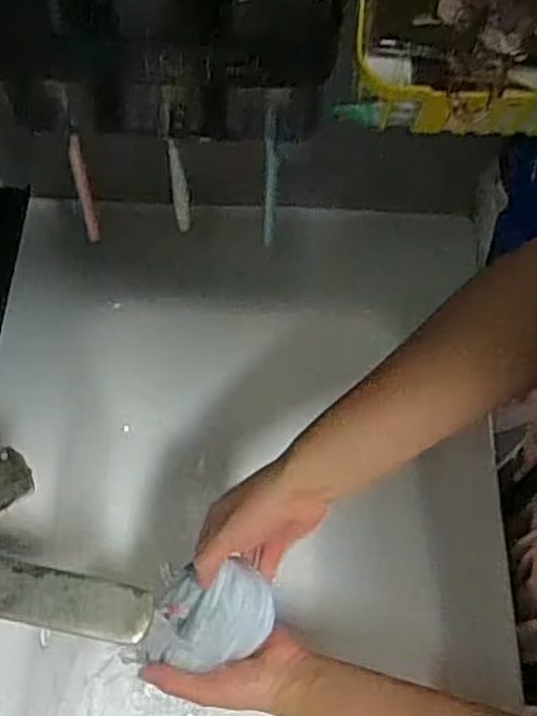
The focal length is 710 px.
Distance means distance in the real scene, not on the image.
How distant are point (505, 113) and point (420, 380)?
18.3 cm

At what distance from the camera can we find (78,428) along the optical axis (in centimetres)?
70.7

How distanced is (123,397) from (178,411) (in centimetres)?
5.9

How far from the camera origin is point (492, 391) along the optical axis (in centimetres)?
46.1

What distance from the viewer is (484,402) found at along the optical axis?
0.465 m

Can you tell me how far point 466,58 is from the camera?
46.4 centimetres

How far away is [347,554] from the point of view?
644 mm

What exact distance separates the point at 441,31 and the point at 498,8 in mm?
33

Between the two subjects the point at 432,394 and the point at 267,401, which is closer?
the point at 432,394

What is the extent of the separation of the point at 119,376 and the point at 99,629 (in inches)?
13.23

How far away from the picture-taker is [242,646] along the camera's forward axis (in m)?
0.511

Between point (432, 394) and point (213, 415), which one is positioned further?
point (213, 415)

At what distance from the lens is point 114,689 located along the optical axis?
0.622m

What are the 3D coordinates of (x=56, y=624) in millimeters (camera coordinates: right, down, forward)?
(-130, 164, 413)

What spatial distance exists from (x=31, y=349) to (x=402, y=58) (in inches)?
16.14

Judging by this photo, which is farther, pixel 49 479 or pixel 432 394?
pixel 49 479

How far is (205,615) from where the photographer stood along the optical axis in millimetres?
507

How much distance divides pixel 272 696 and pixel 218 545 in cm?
12.2

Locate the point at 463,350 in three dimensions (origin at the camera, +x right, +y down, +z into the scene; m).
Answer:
(0.119, -0.002, 0.455)

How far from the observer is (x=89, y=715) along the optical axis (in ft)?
2.000

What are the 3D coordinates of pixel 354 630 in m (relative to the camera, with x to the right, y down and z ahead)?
(0.076, 0.244, 0.623)
